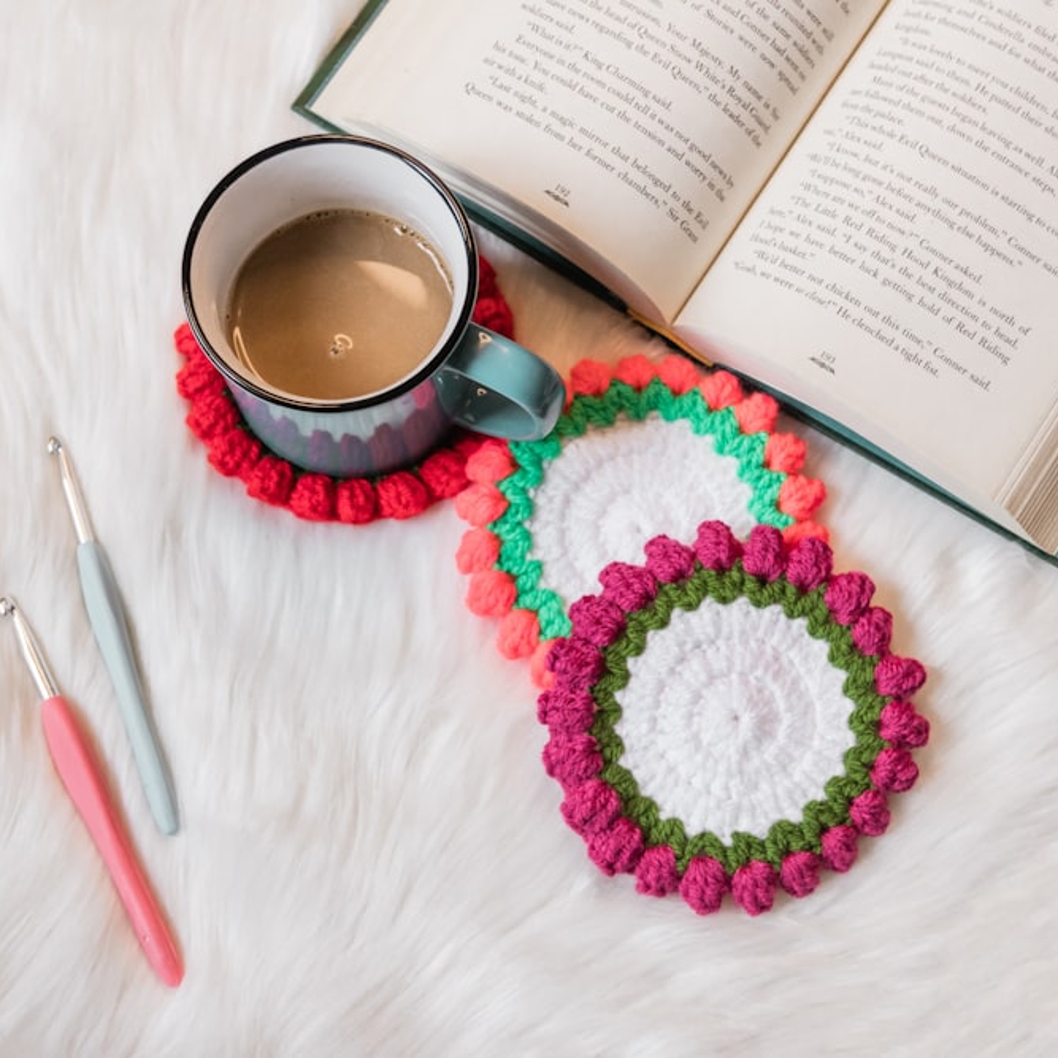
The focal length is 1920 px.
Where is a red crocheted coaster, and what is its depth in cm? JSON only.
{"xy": [311, 484], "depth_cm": 66.7}
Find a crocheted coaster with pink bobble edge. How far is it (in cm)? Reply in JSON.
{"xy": [728, 717], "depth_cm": 65.1}
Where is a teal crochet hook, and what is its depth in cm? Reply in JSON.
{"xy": [118, 651], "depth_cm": 66.0}
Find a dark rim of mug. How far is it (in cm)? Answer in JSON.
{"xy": [362, 400], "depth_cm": 60.6}
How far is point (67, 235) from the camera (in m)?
0.69
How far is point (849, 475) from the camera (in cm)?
68.5
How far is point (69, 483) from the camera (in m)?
0.68
